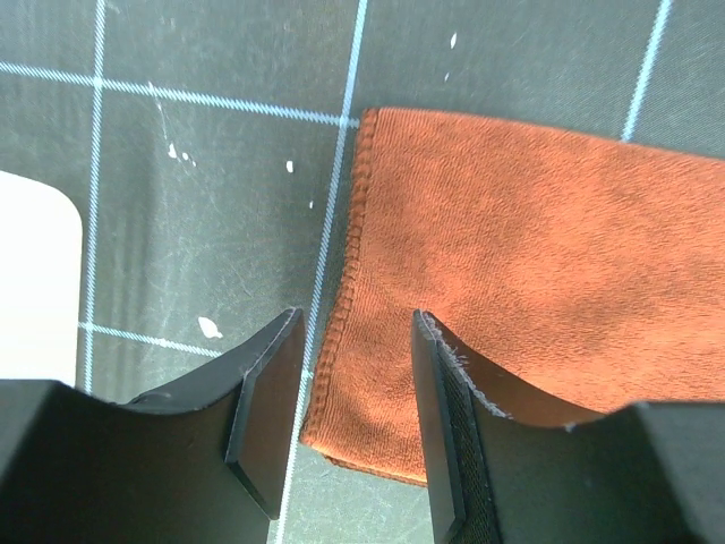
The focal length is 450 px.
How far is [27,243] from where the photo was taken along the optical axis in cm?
19.4

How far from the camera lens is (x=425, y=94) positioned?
16.7cm

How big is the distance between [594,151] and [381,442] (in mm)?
137

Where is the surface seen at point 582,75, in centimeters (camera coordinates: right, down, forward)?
(7.9, -7.1, 15.9)

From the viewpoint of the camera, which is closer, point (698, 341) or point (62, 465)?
point (62, 465)

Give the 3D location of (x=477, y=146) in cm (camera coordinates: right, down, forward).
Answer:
(4.0, -4.4, 15.8)

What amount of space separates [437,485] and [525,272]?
0.087 meters

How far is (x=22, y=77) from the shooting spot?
7.26 inches

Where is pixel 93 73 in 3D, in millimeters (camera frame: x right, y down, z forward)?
(-111, -81, 180)

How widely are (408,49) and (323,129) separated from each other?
0.142 ft

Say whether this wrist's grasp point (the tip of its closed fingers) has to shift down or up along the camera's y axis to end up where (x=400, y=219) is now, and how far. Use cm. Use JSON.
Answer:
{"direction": "up", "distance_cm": 3.7}

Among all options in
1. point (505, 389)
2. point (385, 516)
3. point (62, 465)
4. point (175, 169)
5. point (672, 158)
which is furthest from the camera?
point (385, 516)

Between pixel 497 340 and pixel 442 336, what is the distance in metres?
0.057

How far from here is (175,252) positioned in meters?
0.192

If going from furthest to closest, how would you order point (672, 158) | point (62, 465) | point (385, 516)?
point (385, 516) → point (672, 158) → point (62, 465)

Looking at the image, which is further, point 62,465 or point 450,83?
point 450,83

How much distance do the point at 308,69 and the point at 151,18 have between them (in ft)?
0.218

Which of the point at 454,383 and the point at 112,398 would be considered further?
the point at 112,398

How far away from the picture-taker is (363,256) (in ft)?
0.566

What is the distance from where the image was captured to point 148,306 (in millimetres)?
199

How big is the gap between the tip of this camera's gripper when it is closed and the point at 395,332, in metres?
0.030

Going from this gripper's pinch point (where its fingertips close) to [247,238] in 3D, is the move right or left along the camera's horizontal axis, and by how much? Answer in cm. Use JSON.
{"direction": "left", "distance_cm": 4.6}

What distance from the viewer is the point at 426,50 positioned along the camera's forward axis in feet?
0.536

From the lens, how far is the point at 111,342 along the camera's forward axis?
0.205 m

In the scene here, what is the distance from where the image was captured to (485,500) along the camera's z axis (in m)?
0.066

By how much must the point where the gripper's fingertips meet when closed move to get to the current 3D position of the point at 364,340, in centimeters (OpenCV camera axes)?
(0.3, 1.0, 2.8)

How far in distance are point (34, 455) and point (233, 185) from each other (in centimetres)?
15.9
